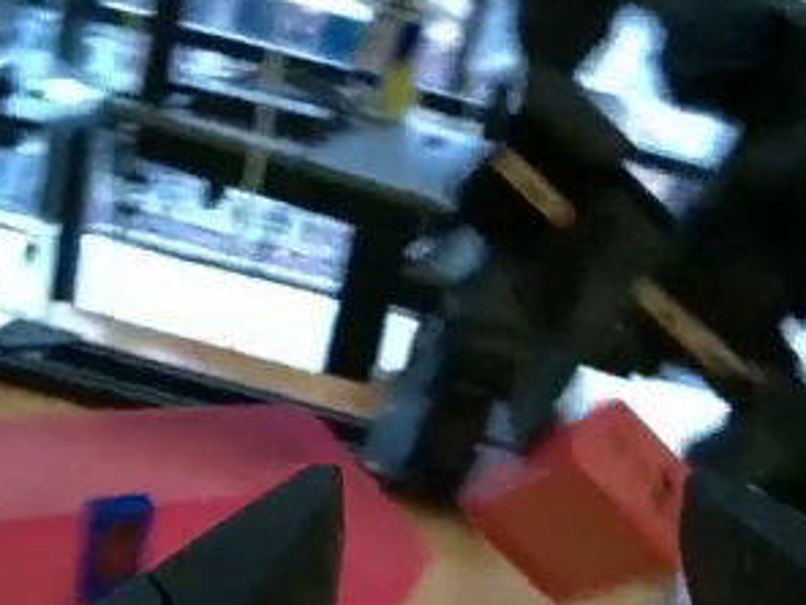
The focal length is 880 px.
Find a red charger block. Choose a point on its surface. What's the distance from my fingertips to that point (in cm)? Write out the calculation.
Where the fingertips would meet: at (509, 506), depth ≈ 11.0 cm
Red charger block: at (573, 508), depth ≈ 23.6 cm
Ahead = object depth − fingertip depth = 23.6 − 11.0 = 12.6 cm
Right of the fingertips ≈ 2.9 cm
Down from the fingertips ≈ 2.3 cm
Total distance = √(ahead² + right² + down²) = √(12.6² + 2.9² + 2.3²) = 13.1 cm
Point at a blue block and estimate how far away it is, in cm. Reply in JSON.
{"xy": [121, 516], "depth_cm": 47.1}
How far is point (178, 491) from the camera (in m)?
0.608
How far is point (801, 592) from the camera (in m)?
0.077
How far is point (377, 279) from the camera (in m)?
1.054
